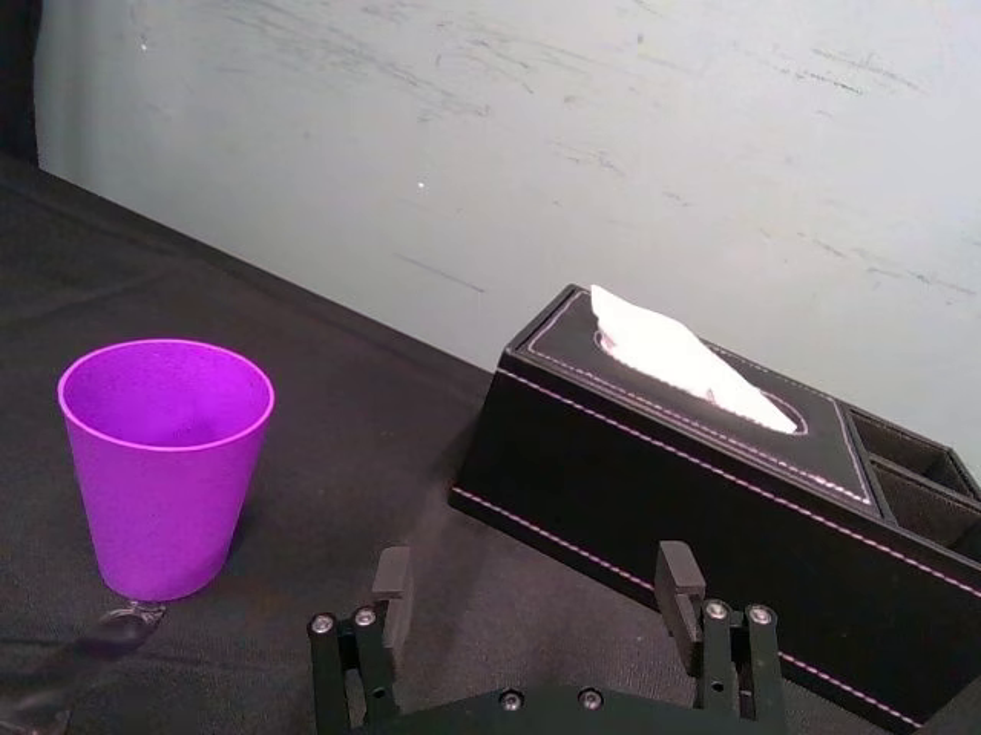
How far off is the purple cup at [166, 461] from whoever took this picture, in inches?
7 inches
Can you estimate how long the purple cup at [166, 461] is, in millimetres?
93 millimetres
